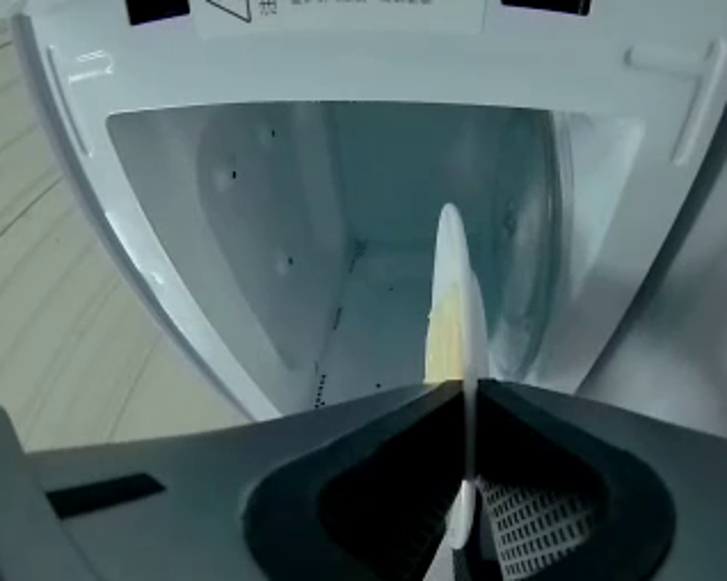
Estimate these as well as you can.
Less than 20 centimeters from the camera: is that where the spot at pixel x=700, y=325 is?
yes
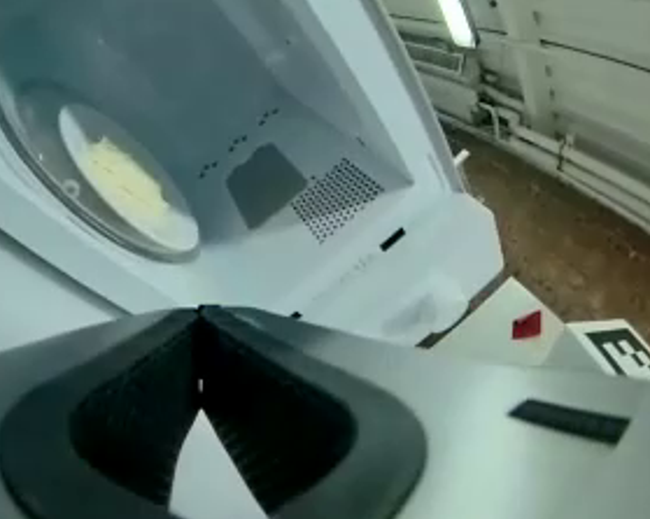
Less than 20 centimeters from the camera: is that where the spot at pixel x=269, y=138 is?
no
